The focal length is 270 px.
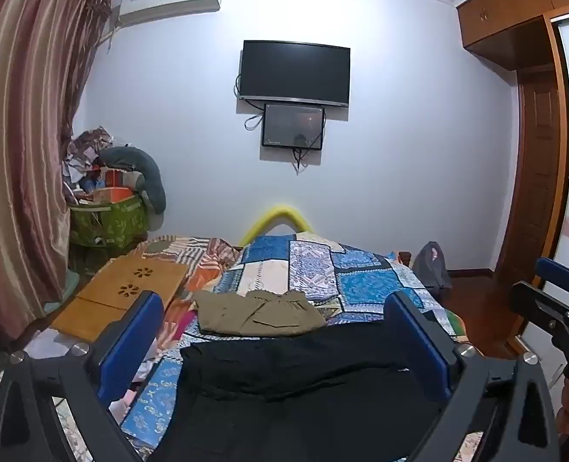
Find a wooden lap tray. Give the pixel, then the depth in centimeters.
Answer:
(126, 298), 74.2 centimeters

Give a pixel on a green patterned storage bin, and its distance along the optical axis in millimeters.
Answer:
(108,221), 1399 millimeters

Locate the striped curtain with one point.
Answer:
[1, 147]

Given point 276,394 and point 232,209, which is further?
point 232,209

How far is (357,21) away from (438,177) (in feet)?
4.478

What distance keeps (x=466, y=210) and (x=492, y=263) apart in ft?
2.489

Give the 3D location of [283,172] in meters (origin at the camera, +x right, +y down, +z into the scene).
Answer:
(-0.003, -0.402, 1.810)

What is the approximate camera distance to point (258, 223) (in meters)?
1.896

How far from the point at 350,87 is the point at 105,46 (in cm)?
204.3

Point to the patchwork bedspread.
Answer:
(358,281)

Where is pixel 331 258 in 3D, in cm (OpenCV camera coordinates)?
(18.9, 11.3, 105.7)

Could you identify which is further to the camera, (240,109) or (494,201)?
(494,201)

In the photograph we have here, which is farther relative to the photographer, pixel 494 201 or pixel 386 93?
pixel 494 201

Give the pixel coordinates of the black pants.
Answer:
[294,397]

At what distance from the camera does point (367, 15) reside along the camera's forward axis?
56.80 inches

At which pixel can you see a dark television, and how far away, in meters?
(294, 72), 1.529 meters

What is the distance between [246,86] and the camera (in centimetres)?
155.5

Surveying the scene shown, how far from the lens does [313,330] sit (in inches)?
24.89

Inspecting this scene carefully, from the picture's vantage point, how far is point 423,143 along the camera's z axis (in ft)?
5.766

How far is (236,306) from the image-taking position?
27.84 inches

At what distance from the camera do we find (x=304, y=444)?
289mm

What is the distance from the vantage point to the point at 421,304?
0.740 metres

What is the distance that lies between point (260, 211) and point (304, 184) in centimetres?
36.8
